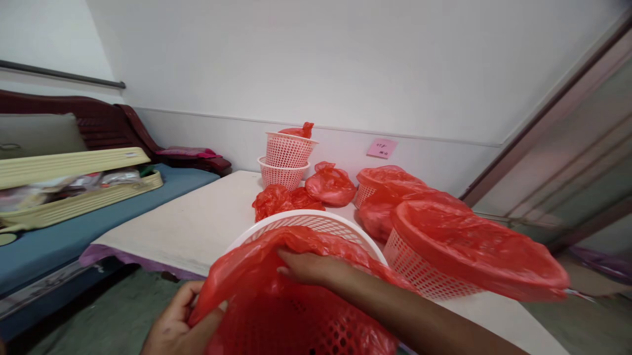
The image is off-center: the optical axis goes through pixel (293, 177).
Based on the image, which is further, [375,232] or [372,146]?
[372,146]

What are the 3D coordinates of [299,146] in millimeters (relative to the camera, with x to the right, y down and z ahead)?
(29, -197, 736)

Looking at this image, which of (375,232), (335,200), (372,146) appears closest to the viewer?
(375,232)

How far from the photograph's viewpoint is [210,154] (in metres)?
1.14

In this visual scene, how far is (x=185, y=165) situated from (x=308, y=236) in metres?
1.25

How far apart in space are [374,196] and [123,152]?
116.6cm

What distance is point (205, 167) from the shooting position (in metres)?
1.14

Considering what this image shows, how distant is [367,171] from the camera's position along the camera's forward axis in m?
0.83

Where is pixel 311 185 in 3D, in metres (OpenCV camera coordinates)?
(0.100, 0.055, 0.867)

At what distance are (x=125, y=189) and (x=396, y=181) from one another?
3.895ft

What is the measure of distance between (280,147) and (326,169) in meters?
0.27

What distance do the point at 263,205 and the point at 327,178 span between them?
15.36 inches

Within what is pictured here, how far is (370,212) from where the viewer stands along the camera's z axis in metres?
0.66

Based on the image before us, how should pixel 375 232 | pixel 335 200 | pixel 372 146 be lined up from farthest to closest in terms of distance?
pixel 372 146 → pixel 335 200 → pixel 375 232

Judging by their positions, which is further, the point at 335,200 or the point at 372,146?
the point at 372,146

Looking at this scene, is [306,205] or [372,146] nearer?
[306,205]

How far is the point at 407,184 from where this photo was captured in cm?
57.1

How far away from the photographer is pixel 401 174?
834 millimetres

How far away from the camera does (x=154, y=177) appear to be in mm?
843

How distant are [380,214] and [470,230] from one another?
245 mm

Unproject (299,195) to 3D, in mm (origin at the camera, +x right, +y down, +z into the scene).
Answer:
(36, 128, 846)

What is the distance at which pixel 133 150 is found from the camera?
2.479ft

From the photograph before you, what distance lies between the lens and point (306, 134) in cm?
80.2
